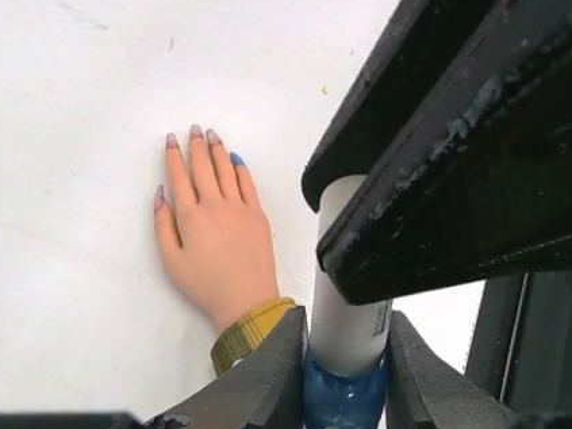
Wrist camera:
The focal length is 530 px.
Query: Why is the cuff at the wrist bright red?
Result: The cuff isn't red; it is mustard yellow with a dark checked part.
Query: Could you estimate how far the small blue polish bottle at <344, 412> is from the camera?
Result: About 117 millimetres from the camera.
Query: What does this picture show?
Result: A black gripper holds a small bottle with a white cap and a blue lower part, near a hand with painted nails lying on a white surface.
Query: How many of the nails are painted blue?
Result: One
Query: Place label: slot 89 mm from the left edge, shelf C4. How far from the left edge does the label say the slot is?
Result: 89 mm
